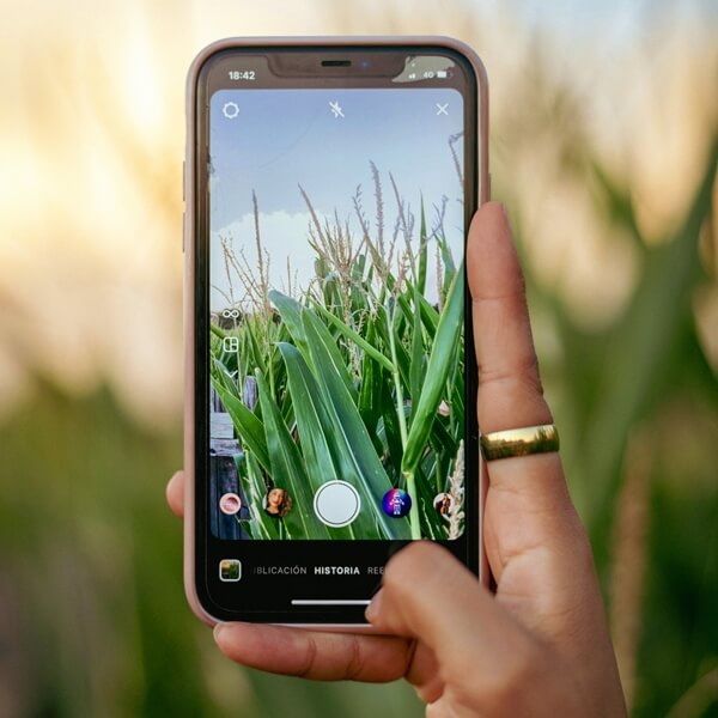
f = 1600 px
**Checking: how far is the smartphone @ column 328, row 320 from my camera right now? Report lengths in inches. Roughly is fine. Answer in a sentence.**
Looking through the camera, the smartphone @ column 328, row 320 is about 16 in away.

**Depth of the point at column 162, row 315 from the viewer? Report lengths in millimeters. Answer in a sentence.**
Along the camera's viewing axis, the point at column 162, row 315 is 482 mm out.

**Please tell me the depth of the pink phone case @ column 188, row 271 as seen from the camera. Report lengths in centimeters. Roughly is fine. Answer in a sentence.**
From the lens, the pink phone case @ column 188, row 271 is about 41 cm away.

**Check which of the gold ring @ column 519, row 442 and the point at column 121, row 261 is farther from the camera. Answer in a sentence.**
Between the gold ring @ column 519, row 442 and the point at column 121, row 261, the greater distance from the camera belongs to the point at column 121, row 261.

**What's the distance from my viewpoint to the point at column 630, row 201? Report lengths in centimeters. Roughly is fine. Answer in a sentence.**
The point at column 630, row 201 appears at a camera distance of 48 cm.

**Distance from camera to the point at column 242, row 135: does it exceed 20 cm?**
yes

